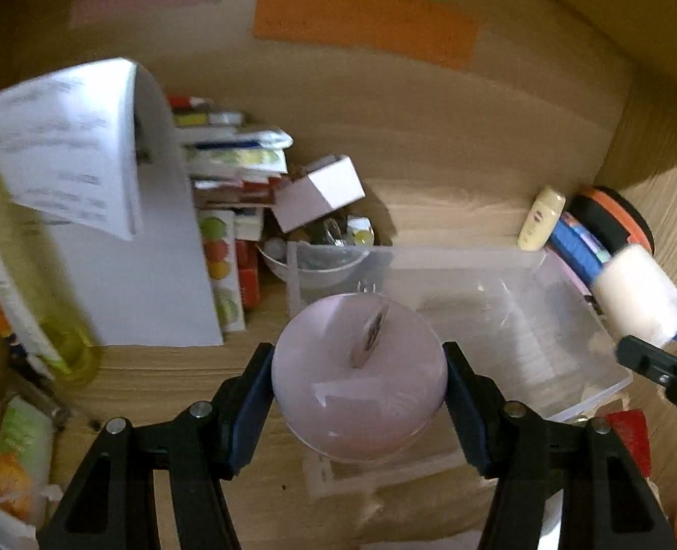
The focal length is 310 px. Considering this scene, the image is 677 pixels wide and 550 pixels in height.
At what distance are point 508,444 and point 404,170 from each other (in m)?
0.299

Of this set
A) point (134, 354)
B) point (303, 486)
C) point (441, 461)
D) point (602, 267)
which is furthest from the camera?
point (602, 267)

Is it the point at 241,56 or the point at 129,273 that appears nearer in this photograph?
the point at 129,273

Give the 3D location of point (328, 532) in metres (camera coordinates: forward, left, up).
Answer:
(0.144, 0.009, -0.159)

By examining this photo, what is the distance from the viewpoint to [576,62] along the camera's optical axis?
23.2 cm

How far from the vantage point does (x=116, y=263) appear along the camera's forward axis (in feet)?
0.544

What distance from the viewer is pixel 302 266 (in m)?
0.229

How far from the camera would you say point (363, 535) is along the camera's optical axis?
0.144 metres

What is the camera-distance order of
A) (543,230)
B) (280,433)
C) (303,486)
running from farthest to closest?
(543,230) → (280,433) → (303,486)

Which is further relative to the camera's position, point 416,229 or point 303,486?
point 416,229

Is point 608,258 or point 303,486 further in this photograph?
point 608,258

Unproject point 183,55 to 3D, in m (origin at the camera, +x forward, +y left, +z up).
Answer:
(0.187, 0.132, 0.179)

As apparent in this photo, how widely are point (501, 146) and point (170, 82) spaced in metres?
0.358

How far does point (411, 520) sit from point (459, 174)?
346mm

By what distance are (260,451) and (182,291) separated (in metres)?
0.119

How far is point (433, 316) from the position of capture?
0.937 ft

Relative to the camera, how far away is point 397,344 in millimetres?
95

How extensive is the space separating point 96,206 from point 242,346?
6.64 inches

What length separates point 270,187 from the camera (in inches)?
7.09

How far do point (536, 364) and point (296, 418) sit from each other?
10.52 inches

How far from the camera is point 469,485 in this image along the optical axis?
0.170 meters

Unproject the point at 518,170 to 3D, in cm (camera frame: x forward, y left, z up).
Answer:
(34.0, -23.3, 13.7)

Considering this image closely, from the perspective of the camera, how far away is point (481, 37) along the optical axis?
0.217m
